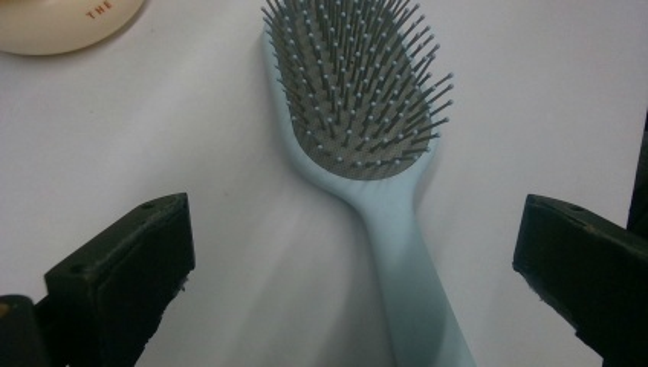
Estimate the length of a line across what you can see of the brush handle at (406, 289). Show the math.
Actual span ~ 2.2 cm
Edge pixels: (383, 299), (437, 278)
Apparent span = sqrt((437 - 383)**2 + (299 - 278)**2) = 58 px
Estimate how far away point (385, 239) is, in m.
0.130
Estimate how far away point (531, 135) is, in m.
0.169
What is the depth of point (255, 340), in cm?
13.2
